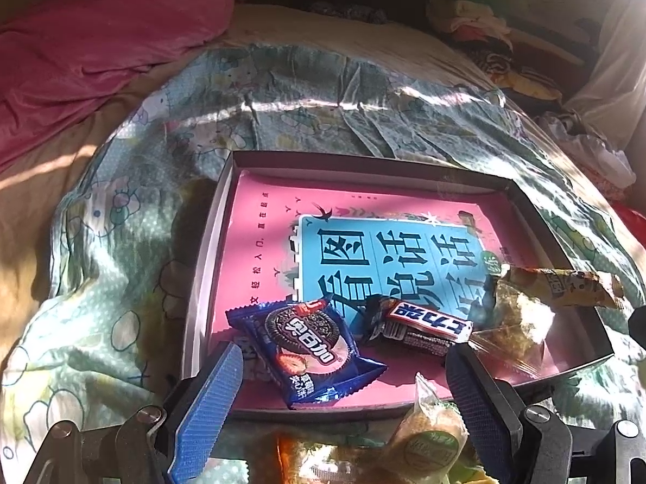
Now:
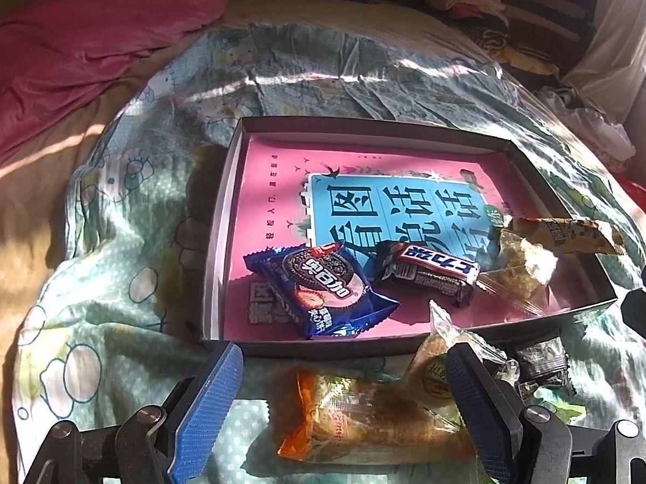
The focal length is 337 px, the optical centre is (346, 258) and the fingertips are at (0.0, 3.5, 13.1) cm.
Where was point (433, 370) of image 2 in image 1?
[416, 445]
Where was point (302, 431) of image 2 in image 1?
out of view
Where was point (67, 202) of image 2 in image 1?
[52, 232]
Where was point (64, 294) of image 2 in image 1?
[46, 336]
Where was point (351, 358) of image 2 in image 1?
[333, 423]
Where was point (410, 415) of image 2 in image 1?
[390, 483]
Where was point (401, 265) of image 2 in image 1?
[391, 325]
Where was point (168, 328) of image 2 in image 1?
[148, 381]
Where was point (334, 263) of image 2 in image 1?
[320, 323]
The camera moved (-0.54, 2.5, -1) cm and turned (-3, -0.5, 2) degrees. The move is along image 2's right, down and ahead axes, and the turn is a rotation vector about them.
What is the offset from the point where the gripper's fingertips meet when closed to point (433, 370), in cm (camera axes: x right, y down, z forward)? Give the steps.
Match in image 1: (416, 445)
Lens distortion: too large to triangulate
Depth by eye ≈ 14.9 cm
Right of the camera ≈ 4.1 cm
Down from the camera ≈ 5.3 cm
Offset = (right, down, depth) − fingertips = (4.1, 5.3, 14.9) − (0.0, 3.5, 13.1) = (4.1, 1.8, 1.8) cm
Would closing now pinch that exact spot? no
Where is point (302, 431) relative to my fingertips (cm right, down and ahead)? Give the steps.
Match in image 1: out of view, so can't triangulate
Depth by eye ≈ 14.2 cm
Right of the camera ≈ -2.1 cm
Down from the camera ≈ 8.1 cm
Offset = (right, down, depth) − fingertips = (-2.1, 8.1, 14.2) − (0.0, 3.5, 13.1) = (-2.1, 4.6, 1.1) cm
Would closing now pinch that exact spot? no
